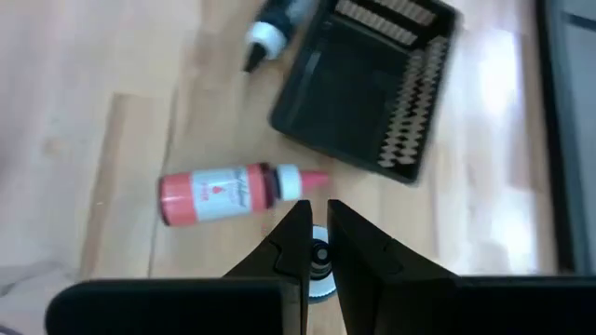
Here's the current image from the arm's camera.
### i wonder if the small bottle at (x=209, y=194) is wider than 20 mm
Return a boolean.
true

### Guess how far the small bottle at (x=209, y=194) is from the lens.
The distance between the lens and the small bottle at (x=209, y=194) is 0.201 m.

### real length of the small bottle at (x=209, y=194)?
The length of the small bottle at (x=209, y=194) is about 0.118 m.

